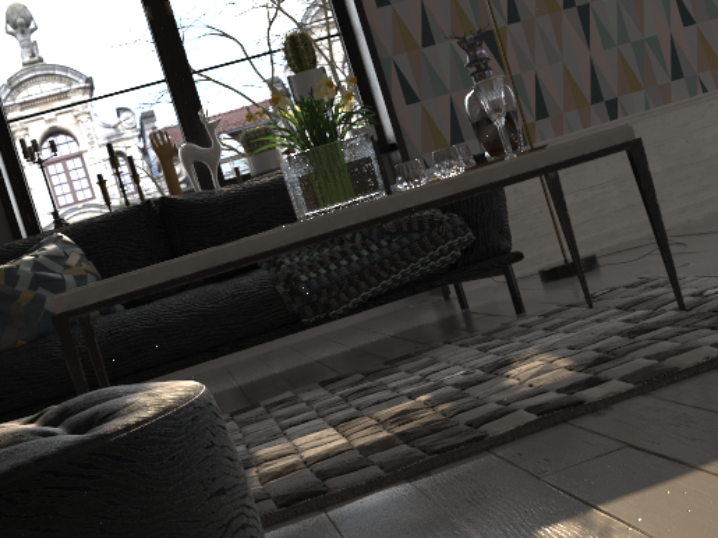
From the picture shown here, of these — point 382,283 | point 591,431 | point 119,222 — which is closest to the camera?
point 591,431

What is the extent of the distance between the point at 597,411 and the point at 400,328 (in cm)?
285

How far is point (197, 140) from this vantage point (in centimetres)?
597

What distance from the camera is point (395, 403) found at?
3.03 metres

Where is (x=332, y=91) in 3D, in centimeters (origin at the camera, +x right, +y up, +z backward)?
(-7, 46, -320)

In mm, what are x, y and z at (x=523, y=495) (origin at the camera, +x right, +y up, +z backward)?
(248, -340, -1848)

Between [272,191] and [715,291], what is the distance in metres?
2.02

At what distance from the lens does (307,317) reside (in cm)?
408

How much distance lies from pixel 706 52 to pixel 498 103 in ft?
10.8

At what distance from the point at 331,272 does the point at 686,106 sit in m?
2.80

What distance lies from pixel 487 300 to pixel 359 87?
1481mm

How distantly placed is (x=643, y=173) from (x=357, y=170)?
28.6 inches

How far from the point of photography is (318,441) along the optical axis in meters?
2.83

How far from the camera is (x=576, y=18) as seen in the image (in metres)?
6.06

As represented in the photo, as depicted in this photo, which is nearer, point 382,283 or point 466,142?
point 382,283

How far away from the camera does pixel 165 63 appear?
5952mm

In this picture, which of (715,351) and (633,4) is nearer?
(715,351)

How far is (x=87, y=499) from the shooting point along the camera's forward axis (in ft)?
3.95

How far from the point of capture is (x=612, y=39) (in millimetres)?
6087

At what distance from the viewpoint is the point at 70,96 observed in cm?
3599

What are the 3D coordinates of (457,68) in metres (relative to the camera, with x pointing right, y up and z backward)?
(0.48, 0.97, -5.97)

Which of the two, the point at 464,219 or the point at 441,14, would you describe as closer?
the point at 464,219

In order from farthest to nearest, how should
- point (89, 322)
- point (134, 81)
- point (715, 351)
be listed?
point (134, 81), point (89, 322), point (715, 351)
